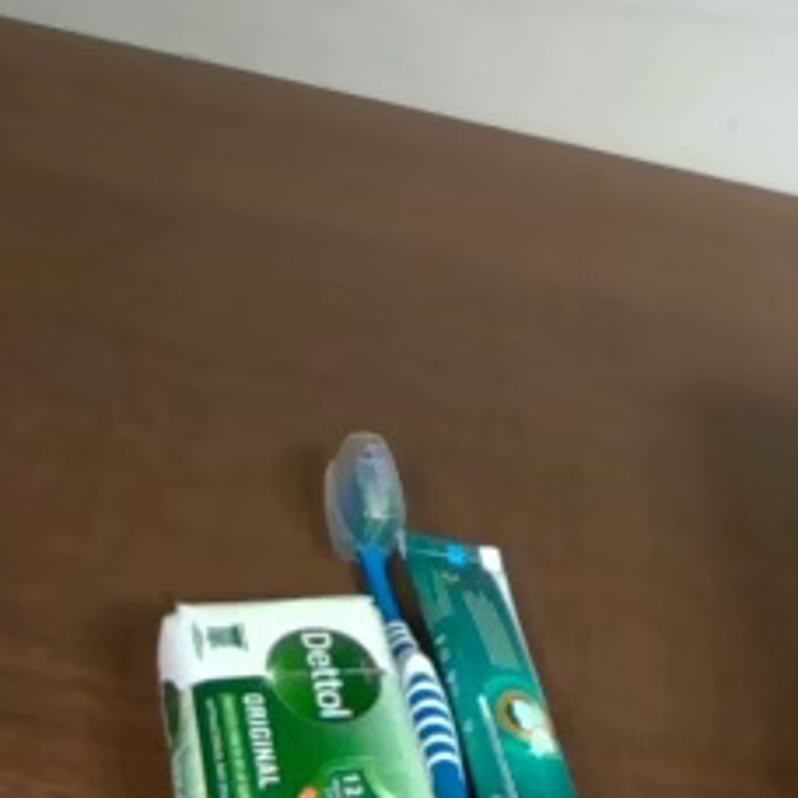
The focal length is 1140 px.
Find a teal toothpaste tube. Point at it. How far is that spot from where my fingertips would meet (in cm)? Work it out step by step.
Where the fingertips would meet: pixel (396, 646), depth: about 9.5 cm
Teal toothpaste tube: pixel (519, 771), depth: about 26.6 cm
Forward = object depth - fingertip depth = 26.6 - 9.5 = 17.1 cm
Right of the fingertips: about 2.7 cm
Down from the fingertips: about 9.0 cm
Total distance = sqrt(forward^2 + right^2 + down^2) = sqrt(17.1^2 + 2.7^2 + 9.0^2) = 19.5 cm
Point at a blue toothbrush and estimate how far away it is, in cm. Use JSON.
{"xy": [362, 474], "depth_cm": 33.7}
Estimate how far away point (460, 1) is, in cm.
60.0
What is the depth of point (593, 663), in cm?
32.4
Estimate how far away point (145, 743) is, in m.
0.273
